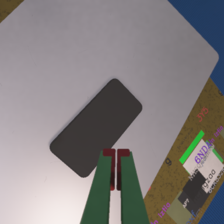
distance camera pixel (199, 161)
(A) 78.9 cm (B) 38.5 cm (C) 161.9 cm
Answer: (B)
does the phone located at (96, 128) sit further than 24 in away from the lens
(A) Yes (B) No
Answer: (B)
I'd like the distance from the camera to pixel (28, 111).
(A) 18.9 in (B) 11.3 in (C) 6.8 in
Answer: (B)
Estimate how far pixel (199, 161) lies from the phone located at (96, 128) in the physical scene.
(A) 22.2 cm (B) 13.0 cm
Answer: (A)
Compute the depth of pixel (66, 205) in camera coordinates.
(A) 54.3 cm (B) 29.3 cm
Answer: (B)
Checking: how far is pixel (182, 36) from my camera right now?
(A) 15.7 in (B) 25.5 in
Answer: (A)
